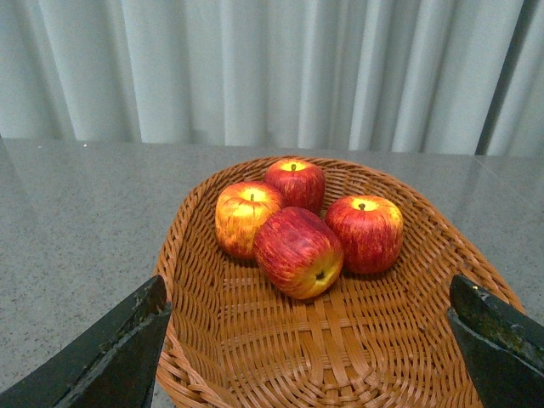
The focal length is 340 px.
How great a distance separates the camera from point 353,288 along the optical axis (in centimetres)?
30.2

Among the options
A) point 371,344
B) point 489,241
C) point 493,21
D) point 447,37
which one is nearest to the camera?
point 371,344

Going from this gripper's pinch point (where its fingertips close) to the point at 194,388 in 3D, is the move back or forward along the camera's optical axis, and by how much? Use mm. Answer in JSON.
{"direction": "forward", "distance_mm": 62}

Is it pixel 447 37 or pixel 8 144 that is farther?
pixel 8 144

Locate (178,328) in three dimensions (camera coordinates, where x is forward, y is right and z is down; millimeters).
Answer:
(204, -56, 72)

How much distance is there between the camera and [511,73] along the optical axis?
583 millimetres

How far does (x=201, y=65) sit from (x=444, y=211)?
1.586ft

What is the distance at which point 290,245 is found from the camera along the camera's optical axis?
0.258m

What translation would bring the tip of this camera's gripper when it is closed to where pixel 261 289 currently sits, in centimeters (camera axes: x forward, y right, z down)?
(19.8, -1.9, 5.0)

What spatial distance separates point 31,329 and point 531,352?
328 millimetres

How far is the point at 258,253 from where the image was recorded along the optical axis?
0.913ft

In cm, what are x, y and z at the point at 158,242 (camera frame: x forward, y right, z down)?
(37.6, -12.6, 3.7)

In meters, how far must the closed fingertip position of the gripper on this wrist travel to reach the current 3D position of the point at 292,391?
0.149

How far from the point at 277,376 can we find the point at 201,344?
0.055 meters

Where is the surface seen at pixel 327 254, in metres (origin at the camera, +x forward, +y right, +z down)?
(0.261, 0.043, 0.035)

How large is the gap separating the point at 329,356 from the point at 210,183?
0.209m

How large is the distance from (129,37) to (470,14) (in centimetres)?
56.6

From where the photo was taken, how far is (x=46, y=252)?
0.358m

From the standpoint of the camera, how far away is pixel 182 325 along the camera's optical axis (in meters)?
0.211

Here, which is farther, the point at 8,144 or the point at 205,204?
the point at 8,144

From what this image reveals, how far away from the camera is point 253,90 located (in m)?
0.616

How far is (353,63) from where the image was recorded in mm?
607

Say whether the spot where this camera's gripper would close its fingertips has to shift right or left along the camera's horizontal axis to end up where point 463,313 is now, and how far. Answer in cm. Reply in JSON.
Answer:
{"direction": "right", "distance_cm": 4.2}

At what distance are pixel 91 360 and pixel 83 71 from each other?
0.684 metres

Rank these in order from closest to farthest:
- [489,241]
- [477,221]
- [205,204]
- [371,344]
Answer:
[371,344] < [205,204] < [489,241] < [477,221]

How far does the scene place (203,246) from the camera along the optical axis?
1.022ft

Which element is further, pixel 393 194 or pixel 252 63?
pixel 252 63
